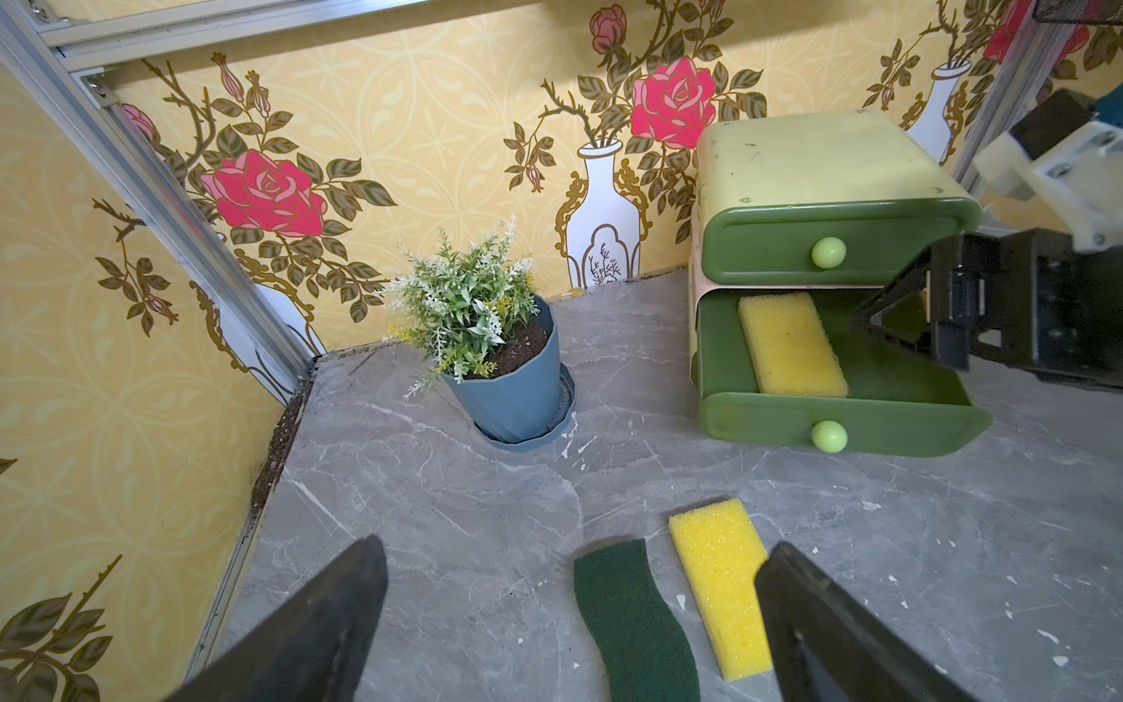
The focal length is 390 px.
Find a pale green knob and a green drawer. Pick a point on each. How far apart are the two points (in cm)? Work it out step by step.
Pale green knob: pixel (828, 252), depth ≈ 30.6 cm
Green drawer: pixel (758, 242), depth ≈ 32.3 cm
Gap in the image plane ≈ 4.8 cm
Depth gap = 32.3 − 30.6 = 1.7 cm
Straight-line distance = √(gap in the image plane² + depth gap²) = √(4.8² + 1.7²) = 5.1 cm
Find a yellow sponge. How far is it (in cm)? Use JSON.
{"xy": [723, 554], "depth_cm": 33.7}
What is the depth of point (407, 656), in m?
0.334
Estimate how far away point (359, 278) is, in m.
0.591
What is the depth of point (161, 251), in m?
0.460
